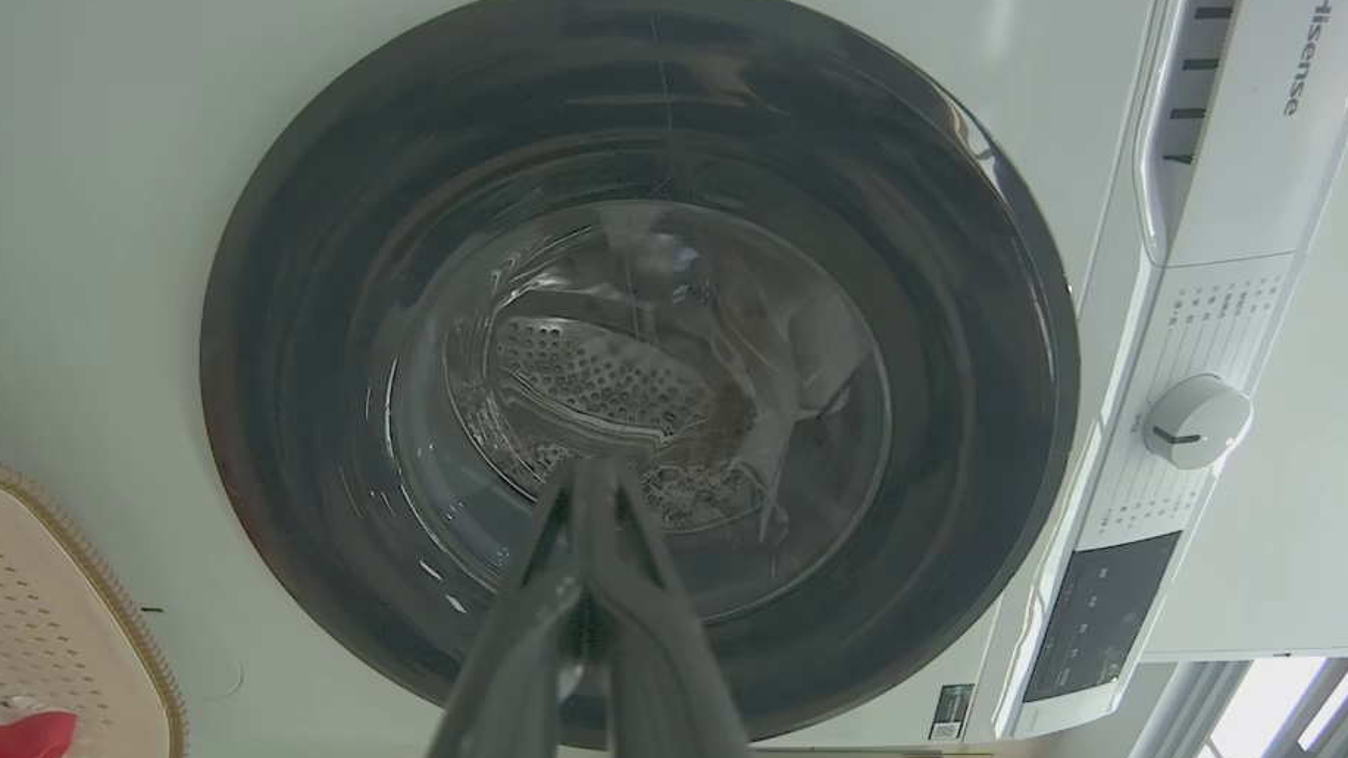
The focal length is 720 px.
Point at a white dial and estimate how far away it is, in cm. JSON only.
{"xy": [1203, 412], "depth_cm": 41.9}
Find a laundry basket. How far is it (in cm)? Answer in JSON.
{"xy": [40, 627], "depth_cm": 44.5}
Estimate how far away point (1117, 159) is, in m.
0.328
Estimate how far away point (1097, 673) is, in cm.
57.4
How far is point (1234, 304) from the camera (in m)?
0.389
